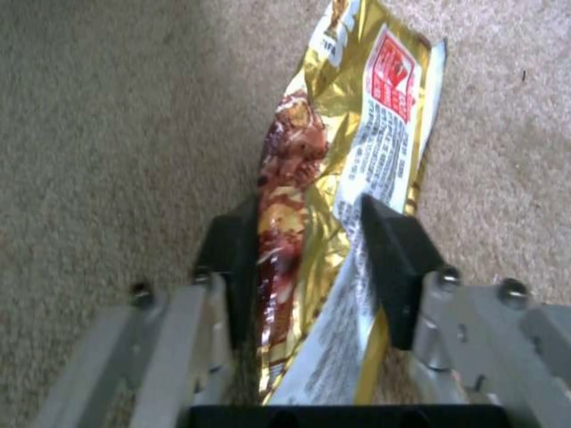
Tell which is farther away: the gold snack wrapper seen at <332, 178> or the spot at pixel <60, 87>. The spot at pixel <60, 87> lies farther out.
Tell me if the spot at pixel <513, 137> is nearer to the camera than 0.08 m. no
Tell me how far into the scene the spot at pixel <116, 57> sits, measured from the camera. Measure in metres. It's 0.183 m away.
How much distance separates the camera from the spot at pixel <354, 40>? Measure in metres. The depth is 0.144 m.
